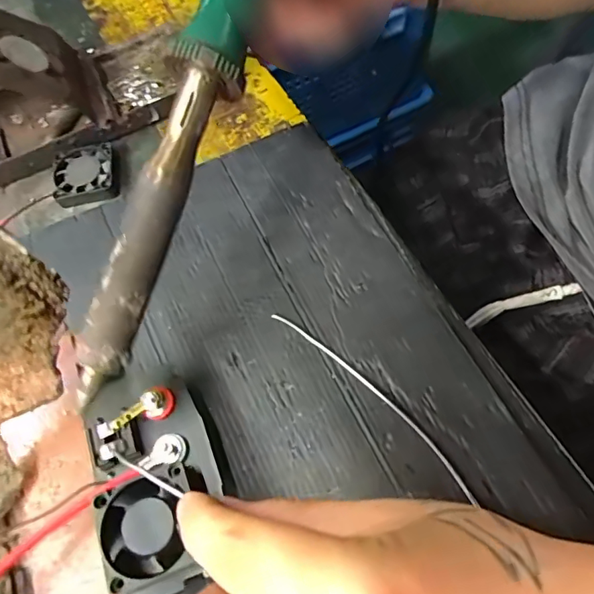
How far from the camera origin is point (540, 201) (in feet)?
1.23

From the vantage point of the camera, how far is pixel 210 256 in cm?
29.5

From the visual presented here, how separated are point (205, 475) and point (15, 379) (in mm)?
99

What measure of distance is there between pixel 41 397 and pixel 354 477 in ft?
0.50

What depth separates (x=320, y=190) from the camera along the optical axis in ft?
1.00

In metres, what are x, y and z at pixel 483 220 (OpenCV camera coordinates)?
(0.157, -0.064, 0.413)

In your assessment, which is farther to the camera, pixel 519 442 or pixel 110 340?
pixel 519 442

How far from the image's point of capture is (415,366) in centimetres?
25.5

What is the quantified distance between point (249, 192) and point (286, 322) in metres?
0.09

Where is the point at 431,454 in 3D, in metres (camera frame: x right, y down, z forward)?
(0.065, 0.076, 0.237)

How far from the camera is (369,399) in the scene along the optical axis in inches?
9.88

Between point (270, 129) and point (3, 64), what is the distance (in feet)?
0.53

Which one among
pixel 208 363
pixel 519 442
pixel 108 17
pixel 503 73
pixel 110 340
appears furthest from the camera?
pixel 503 73

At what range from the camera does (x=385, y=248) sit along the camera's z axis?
0.29 metres

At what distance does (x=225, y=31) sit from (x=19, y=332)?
0.518 feet

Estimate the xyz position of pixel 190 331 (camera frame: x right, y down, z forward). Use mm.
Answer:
(-60, 19, 275)

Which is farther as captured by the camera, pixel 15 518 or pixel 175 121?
pixel 15 518

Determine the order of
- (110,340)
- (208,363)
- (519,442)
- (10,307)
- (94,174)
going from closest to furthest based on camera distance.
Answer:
(110,340) < (10,307) < (519,442) < (208,363) < (94,174)

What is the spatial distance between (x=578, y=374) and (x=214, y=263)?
0.27m

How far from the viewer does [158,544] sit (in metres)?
0.20

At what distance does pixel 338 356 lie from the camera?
262 millimetres

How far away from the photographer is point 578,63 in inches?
16.84

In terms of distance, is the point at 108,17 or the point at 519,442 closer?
the point at 519,442
